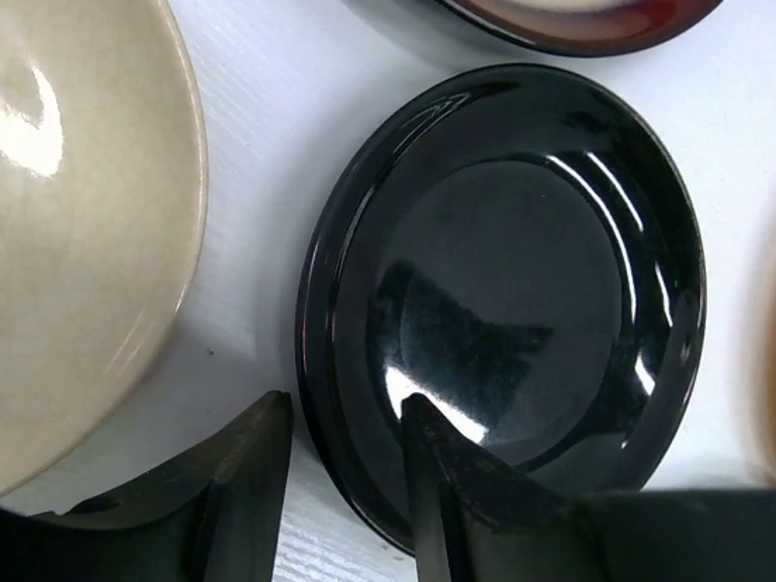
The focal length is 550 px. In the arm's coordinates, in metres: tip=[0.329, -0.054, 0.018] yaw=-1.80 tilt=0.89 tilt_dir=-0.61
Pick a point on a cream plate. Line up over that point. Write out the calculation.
Cream plate: at (61, 144)
Spot straight below the gripper: (345, 405)
Offset right in the image ≈ -0.066 m
Offset up in the image ≈ 0.063 m
Image right, in the arm's axes = (cos(yaw), sin(yaw)) = (cos(-1.80), sin(-1.80)) = (-0.227, -0.974)
Image up, in the arm's axes = (-sin(yaw), cos(yaw)) = (0.974, -0.227)
Move = offset right × image right + offset up × image up = -0.066 × (-0.227, -0.974) + 0.063 × (0.974, -0.227) = (0.076, 0.050) m
Goal = tip + move = (0.329, -0.054) + (0.076, 0.050) = (0.405, -0.004) m
Length of the move = √(0.076² + 0.050²) = 0.091 m
Lined up before moving (within 0.02 m)? 0.091 ≥ 0.02, so no
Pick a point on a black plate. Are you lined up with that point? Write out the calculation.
Black plate: at (505, 260)
Spot straight below the gripper: (345, 405)
Offset right in the image ≈ 0.055 m
Offset up in the image ≈ 0.041 m
Image right, in the arm's axes = (cos(yaw), sin(yaw)) = (cos(-1.80), sin(-1.80)) = (-0.227, -0.974)
Image up, in the arm's axes = (-sin(yaw), cos(yaw)) = (0.974, -0.227)
Move = offset right × image right + offset up × image up = 0.055 × (-0.227, -0.974) + 0.041 × (0.974, -0.227) = (0.027, -0.063) m
Goal = tip + move = (0.329, -0.054) + (0.027, -0.063) = (0.356, -0.117) m
Length of the move = √(0.027² + (-0.063)²) = 0.069 m
Lined up (within 0.02 m)? 0.069 ≥ 0.02, so no
